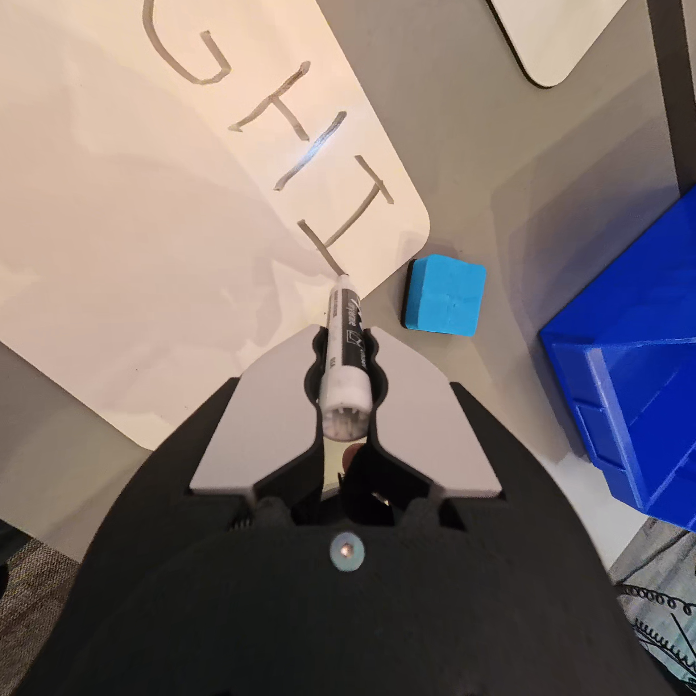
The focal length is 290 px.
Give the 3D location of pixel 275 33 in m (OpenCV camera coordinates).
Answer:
(-0.038, -0.166, 0.154)

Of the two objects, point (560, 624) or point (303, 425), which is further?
point (303, 425)

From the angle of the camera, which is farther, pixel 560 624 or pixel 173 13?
pixel 173 13

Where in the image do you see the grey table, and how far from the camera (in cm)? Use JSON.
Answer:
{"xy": [489, 150], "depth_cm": 21.3}

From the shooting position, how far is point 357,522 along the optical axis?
20.4 cm

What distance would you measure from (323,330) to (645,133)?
37.1 cm

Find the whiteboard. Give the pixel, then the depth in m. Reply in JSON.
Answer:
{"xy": [113, 226], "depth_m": 0.142}

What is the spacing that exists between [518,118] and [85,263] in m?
0.295

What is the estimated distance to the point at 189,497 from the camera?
0.061 m

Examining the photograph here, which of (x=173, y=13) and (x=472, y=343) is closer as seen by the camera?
(x=173, y=13)

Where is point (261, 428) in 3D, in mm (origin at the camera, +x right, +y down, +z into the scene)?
(-23, 21, 77)

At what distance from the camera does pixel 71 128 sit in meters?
0.131

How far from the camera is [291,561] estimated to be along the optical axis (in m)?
0.048

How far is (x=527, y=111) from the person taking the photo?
21.9cm

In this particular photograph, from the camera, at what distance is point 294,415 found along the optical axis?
0.081 metres

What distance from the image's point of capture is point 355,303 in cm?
13.8

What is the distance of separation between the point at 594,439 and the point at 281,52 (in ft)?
1.216

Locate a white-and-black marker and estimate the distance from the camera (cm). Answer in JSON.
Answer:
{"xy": [344, 350], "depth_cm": 10.5}

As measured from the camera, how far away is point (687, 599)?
247.2cm

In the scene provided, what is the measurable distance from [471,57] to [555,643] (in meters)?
0.288
